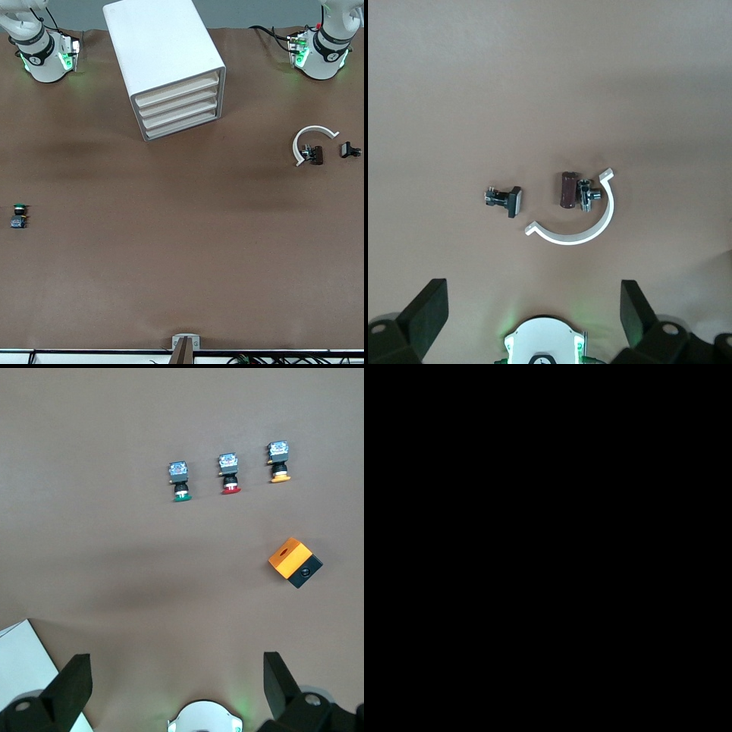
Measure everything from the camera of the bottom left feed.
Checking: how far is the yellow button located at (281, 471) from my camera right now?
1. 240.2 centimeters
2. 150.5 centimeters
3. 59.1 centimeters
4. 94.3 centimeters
3. 59.1 centimeters
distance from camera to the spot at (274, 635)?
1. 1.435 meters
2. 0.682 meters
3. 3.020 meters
2. 0.682 meters
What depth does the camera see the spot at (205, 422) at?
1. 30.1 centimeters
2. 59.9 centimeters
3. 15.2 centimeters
2. 59.9 centimeters
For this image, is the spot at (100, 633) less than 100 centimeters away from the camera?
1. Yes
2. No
1. Yes
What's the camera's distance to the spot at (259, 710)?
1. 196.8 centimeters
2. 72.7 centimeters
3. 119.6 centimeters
2. 72.7 centimeters
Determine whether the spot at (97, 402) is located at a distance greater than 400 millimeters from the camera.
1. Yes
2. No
1. Yes
